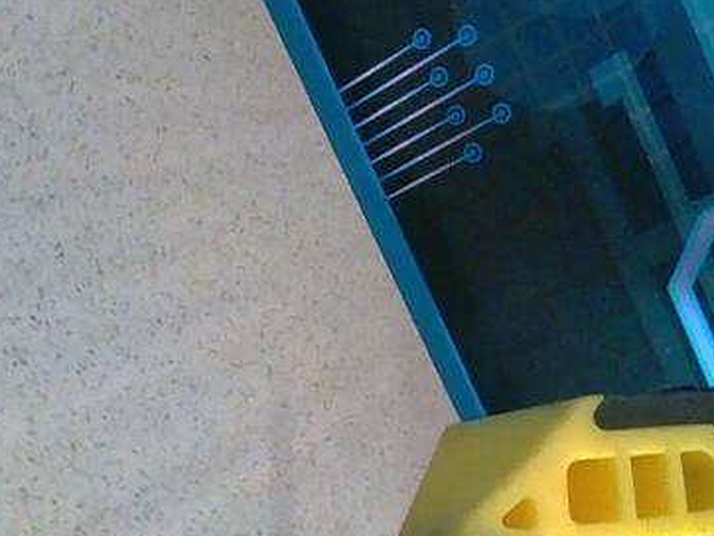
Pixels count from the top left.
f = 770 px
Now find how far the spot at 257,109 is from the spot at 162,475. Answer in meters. 0.314
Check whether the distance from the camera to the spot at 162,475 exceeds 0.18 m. yes
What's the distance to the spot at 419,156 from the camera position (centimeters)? 72.1
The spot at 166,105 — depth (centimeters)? 53.5
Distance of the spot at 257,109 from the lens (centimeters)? 61.7
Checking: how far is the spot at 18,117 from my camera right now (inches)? 17.1
